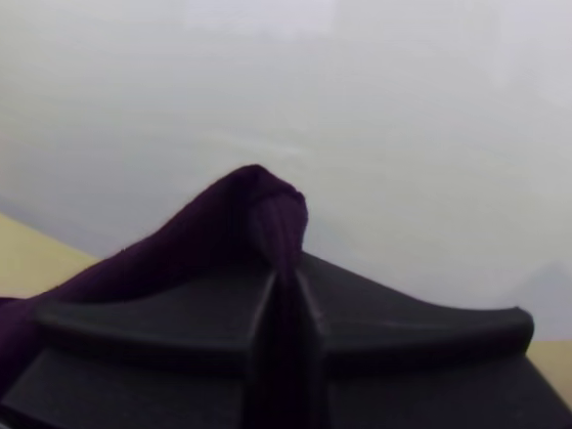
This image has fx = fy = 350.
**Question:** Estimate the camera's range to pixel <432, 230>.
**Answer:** I'd say 36.8 centimetres.

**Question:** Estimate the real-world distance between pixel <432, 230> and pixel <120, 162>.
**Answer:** That's roughly 37.9 centimetres.

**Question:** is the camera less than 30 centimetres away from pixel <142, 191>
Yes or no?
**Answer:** no

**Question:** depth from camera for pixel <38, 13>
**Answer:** Estimated at 33.3 centimetres.

